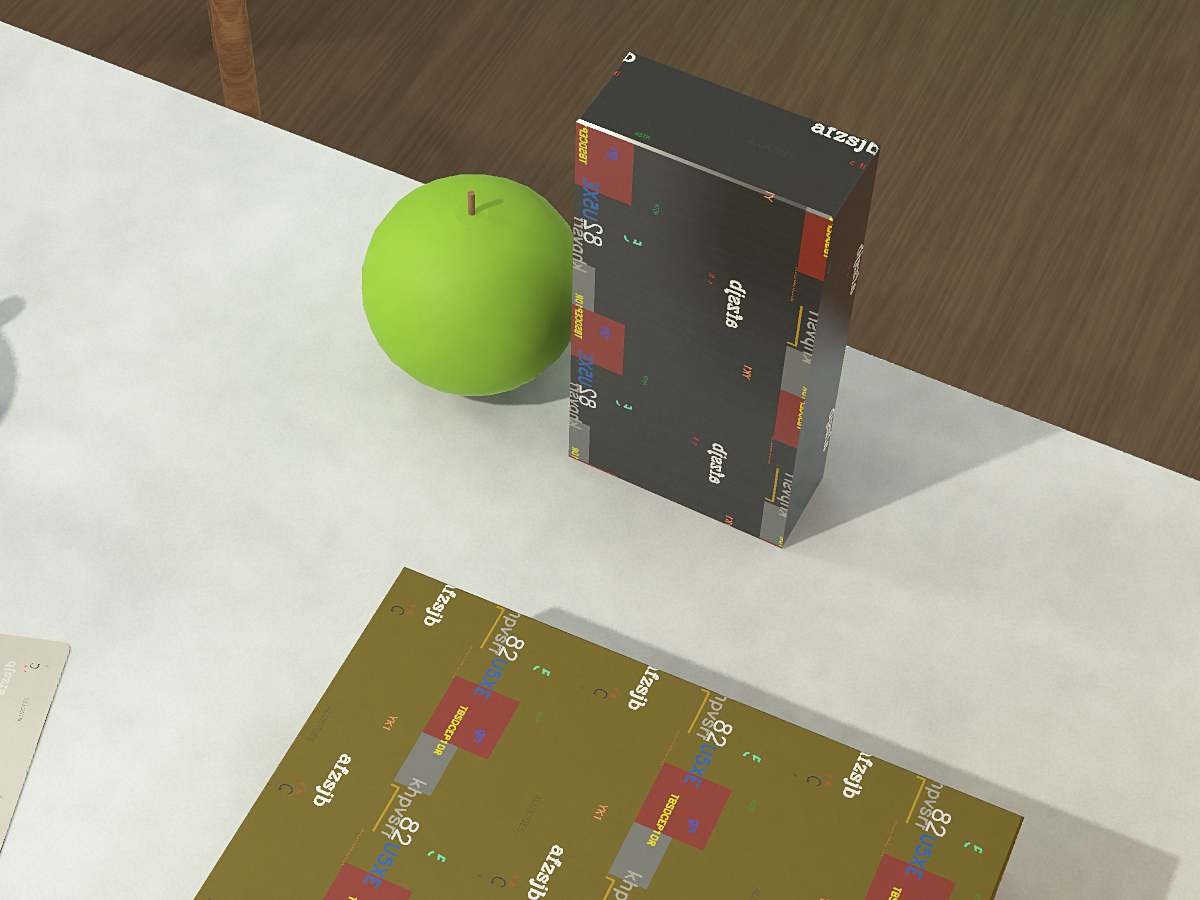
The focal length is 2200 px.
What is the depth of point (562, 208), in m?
2.128
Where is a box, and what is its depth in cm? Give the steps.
Position in the image: (712, 293)
Opposite edges: (573, 276), (849, 325)
Apparent span = sqrt((849 - 573)**2 + (325 - 276)**2) = 280 px
True span ~ 9.3 cm
Distance from the camera = focal length * true span / apparent span = 2200 * 9.3 / 280 = 73.1 cm
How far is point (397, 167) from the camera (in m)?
2.157
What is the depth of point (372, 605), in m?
0.768
